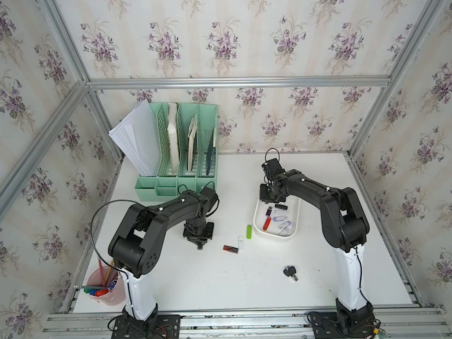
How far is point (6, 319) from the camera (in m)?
0.63
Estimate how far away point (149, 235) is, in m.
0.51
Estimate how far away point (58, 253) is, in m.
0.82
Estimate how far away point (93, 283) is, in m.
0.75
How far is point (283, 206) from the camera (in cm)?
102.5
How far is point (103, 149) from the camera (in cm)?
112.9
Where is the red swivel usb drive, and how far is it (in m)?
(233, 249), 0.905 m
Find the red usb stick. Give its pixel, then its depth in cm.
(265, 226), 96.2 cm
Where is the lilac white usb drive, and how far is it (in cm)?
(288, 224), 97.1 cm
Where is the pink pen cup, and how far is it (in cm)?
(106, 285), 77.3 cm
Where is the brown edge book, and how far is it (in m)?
(191, 138), 1.000 m
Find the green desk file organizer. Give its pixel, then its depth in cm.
(187, 139), 101.3 cm
